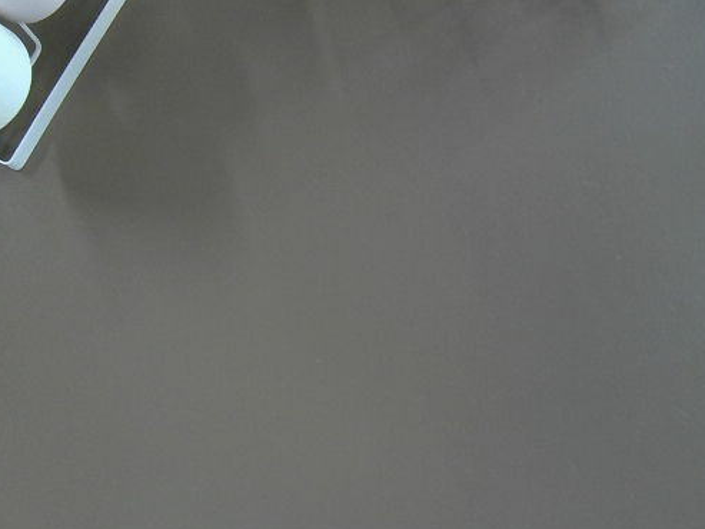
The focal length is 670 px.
At what distance from the camera does the spot at (629, 463) appear, in mm? Answer in JSON. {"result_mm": 428}
More than 200 mm between the camera and the spot at (162, 483)? Answer in JSON. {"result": true}
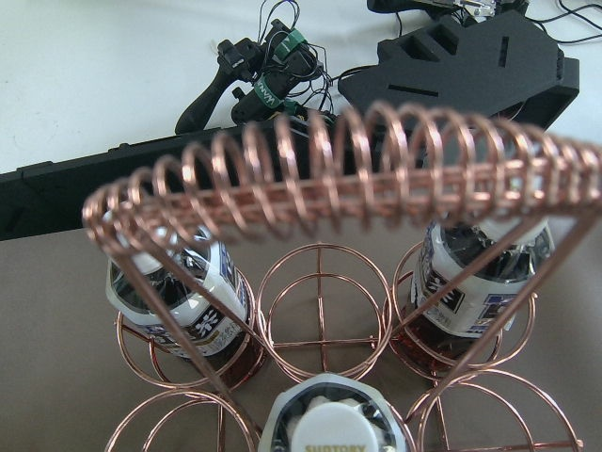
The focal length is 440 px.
At what distance from the camera does the spot at (399, 218) appear, in mm? Answer in JSON. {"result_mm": 84}
More than 400 mm between the camera and the spot at (275, 25)? Answer in JSON. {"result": true}
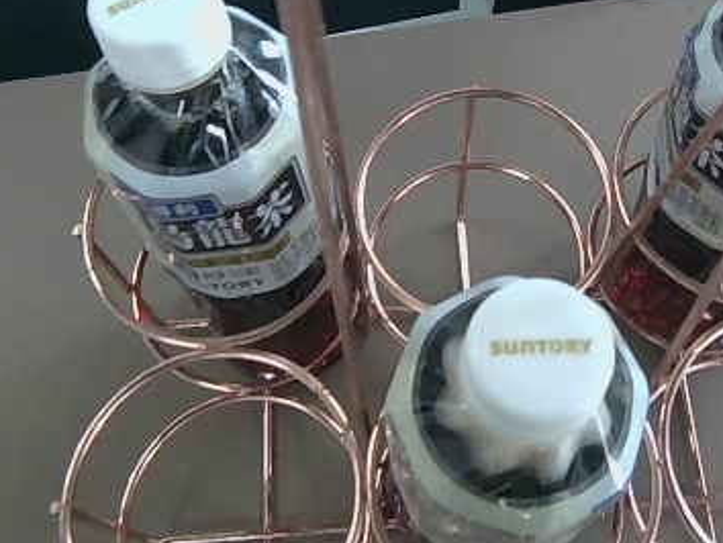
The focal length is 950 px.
At what distance from the camera does the spot at (595, 125) appear, in mm? Answer in JSON. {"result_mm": 450}
More than 100 mm between the camera and the spot at (476, 323)? Answer in JSON. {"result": true}
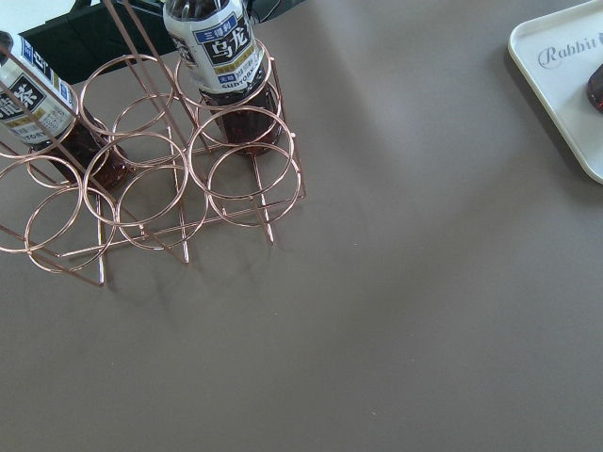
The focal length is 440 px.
At what distance from the camera does the spot at (124, 259) appear, in mm? Answer in JSON. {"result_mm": 456}
More than 300 mm between the camera and the spot at (69, 282)? Answer in JSON. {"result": true}
